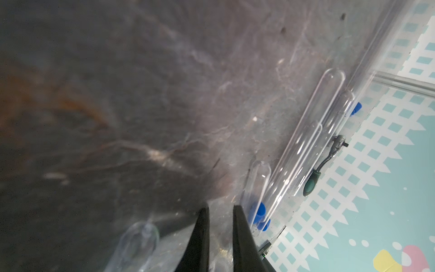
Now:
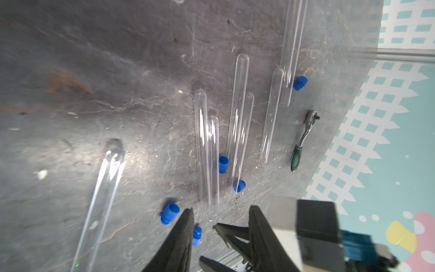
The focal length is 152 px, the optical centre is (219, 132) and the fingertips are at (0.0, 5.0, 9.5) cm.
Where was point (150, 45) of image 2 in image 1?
[248, 32]
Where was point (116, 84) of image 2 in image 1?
[166, 109]
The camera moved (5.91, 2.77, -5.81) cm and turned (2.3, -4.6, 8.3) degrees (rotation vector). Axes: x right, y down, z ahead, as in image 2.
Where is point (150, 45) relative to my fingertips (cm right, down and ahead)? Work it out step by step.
In image 1: (248, 32)
Lens distortion: small
Corrected for the turn = (248, 32) rotated by (-2.3, 4.6, -8.3) degrees = (246, 35)
Parallax in x = 246 − 150 = 96 px
Pixels from centre = 246 − 219 = 27 px
Depth = (focal length × move right − pixels from centre × move ahead) / parallax = (152 × 5.91 − 27 × (-5.81)) / 96 = (898.32 − (-156.87)) / 96 = 1055.19 / 96 = 11.0 cm
Right of the camera ≈ -5.0 cm
Down from the camera ≈ -5.9 cm
From the fingertips = (right, down, depth) − fingertips = (-5.0, -5.9, 11.0) − (0.0, 5.0, 9.5) = (-5.0, -10.9, 1.5) cm
Between the fingers? no
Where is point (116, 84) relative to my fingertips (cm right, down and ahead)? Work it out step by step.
In image 1: (166, 109)
Lens distortion: small
Corrected for the turn = (166, 109) rotated by (-2.3, 4.6, -8.3) degrees = (177, 122)
Parallax in x = 177 − 116 = 61 px
Pixels from centre = 177 − 219 = -42 px
Depth = (focal length × move right − pixels from centre × move ahead) / parallax = (152 × 5.91 − (-42) × (-5.81)) / 61 = (898.32 − 244.02) / 61 = 654.3 / 61 = 10.7 cm
Right of the camera ≈ -7.3 cm
Down from the camera ≈ -3.1 cm
From the fingertips = (right, down, depth) − fingertips = (-7.3, -3.1, 10.7) − (0.0, 5.0, 9.5) = (-7.3, -8.1, 1.2) cm
Between the fingers? no
